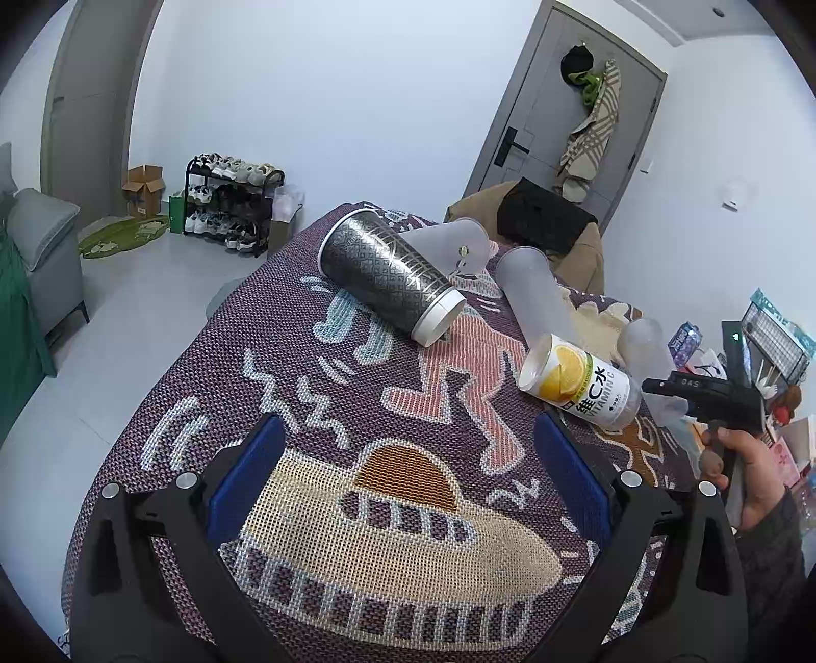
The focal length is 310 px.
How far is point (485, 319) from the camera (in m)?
0.389
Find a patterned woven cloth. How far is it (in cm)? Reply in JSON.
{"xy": [409, 528], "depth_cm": 15.5}
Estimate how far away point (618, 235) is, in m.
1.456
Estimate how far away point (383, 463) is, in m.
0.190
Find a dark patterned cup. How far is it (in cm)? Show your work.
Pixel: (361, 254)
Edge pixels: (369, 305), (412, 248)
Size in the image = √((412 − 369)² + (305 − 248)²) = 71 px
Physical size ≈ 6.8 cm
Depth = focal length × physical size ÷ size in the image = 310 × 6.8 ÷ 71 = 29.7 cm
